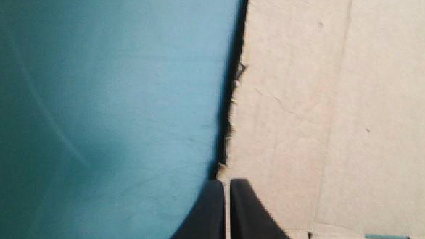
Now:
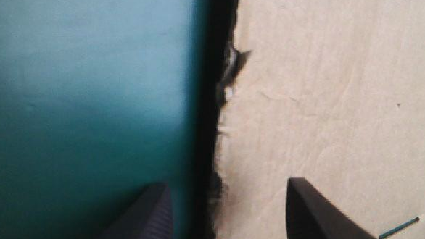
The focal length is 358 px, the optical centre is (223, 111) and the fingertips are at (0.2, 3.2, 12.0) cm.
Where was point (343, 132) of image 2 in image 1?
[317, 133]
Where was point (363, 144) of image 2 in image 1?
[337, 149]
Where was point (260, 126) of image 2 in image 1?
[255, 106]
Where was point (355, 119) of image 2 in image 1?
[327, 128]
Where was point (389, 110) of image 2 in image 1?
[359, 131]
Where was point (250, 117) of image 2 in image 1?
[250, 100]
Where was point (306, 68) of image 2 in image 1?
[285, 84]
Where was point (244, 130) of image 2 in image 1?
[245, 105]
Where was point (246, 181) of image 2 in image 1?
[246, 133]
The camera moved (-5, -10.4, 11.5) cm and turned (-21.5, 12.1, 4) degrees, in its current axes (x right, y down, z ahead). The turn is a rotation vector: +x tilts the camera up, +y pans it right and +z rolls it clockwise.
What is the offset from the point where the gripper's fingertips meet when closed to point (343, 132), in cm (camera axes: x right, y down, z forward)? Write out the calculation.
Same point in image 1: (317, 133)
Lens distortion: small
Without the rotation = (317, 133) rotated by (21.5, -12.1, -4) degrees = (238, -8)
Parallax in y = -8 - 132 = -140 px
Pixels from centre = -8 - 111 = -119 px
Depth = (focal length * move down - pixels from centre * move ahead) / parallax = (358 * (-10.4) - (-119) * 11.5) / (-140) = (-3723.2 - (-1368.5)) / (-140) = -2354.7 / (-140) = 16.8 cm
Right of the camera = (x - centre x) * depth / focal length = (343 - 223) * 16.8 / 358 = 5.6 cm
Down from the camera = (y - centre y) * depth / focal length = (132 - 111) * 16.8 / 358 = 1.0 cm
Offset = (right, down, depth) - fingertips = (5.6, 1.0, 16.8) - (0.2, 3.2, 12.0) = (5.4, -2.2, 4.8) cm
Would the fingertips close on that exact spot? no
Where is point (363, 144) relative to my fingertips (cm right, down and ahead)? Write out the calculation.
Same point in image 1: (337, 149)
Lens distortion: small
Without the rotation = (337, 149) rotated by (21.5, -12.1, -4) degrees = (257, 8)
Parallax in y = 8 - 144 = -136 px
Pixels from centre = 8 - 111 = -103 px
Depth = (focal length * move down - pixels from centre * move ahead) / parallax = (358 * (-10.4) - (-103) * 11.5) / (-136) = (-3723.2 - (-1184.5)) / (-136) = -2538.7 / (-136) = 18.7 cm
Right of the camera = (x - centre x) * depth / focal length = (363 - 223) * 18.7 / 358 = 7.3 cm
Down from the camera = (y - centre y) * depth / focal length = (144 - 111) * 18.7 / 358 = 1.7 cm
Offset = (right, down, depth) - fingertips = (7.3, 1.7, 18.7) - (0.2, 3.2, 12.0) = (7.1, -1.5, 6.7) cm
Would the fingertips close on that exact spot? no
